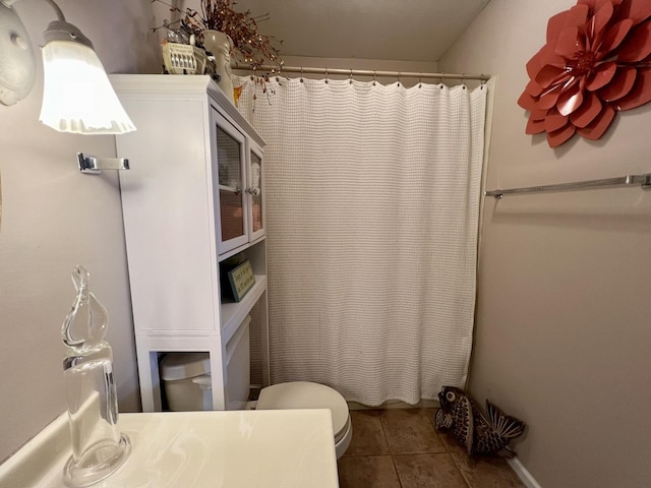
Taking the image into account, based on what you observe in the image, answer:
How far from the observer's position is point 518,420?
3.94 feet

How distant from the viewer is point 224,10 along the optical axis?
827 mm

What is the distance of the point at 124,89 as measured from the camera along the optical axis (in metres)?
0.62

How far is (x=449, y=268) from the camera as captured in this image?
1.48 m

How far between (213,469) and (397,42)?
2.27 meters

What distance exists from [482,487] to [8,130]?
194cm

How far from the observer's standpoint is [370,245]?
1441mm

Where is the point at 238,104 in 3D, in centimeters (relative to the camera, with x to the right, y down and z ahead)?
(-44, -71, 130)

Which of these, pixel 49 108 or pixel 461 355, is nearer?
pixel 49 108

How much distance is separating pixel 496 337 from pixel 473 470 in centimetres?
64

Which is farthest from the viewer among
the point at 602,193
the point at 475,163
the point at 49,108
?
the point at 475,163

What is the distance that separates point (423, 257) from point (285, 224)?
2.66ft

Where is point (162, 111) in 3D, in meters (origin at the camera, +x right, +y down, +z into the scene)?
(-0.40, -0.33, 0.63)

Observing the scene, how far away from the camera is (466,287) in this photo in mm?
1492

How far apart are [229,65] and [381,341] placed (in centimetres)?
149

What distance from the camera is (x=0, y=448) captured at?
43 centimetres

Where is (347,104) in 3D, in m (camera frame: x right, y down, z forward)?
(0.11, -0.73, 1.34)

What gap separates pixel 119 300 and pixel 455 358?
1679 millimetres

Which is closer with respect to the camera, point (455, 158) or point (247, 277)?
point (247, 277)

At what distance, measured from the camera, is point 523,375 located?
1.18 metres

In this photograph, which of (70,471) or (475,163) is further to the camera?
(475,163)

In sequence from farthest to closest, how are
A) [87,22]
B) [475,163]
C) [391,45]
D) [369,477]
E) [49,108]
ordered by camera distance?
[391,45]
[475,163]
[369,477]
[87,22]
[49,108]

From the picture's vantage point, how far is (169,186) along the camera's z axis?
66 centimetres
